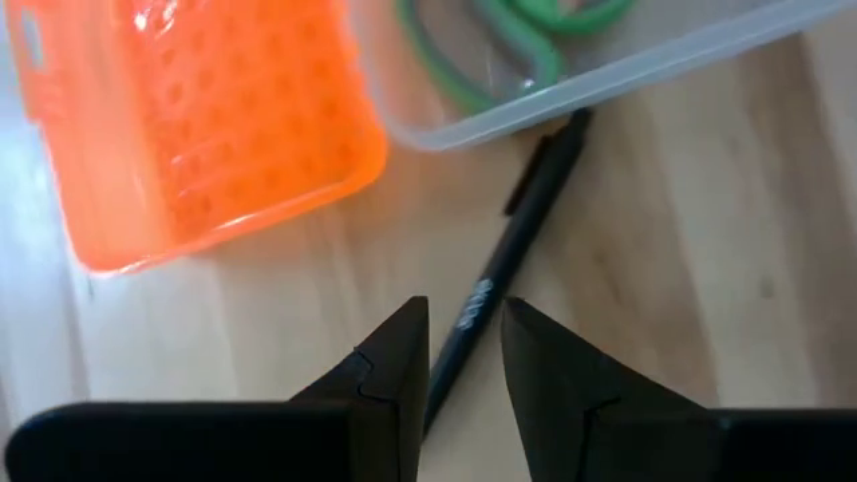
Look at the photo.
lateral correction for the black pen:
Right by 1.1 inches
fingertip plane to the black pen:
1.8 inches
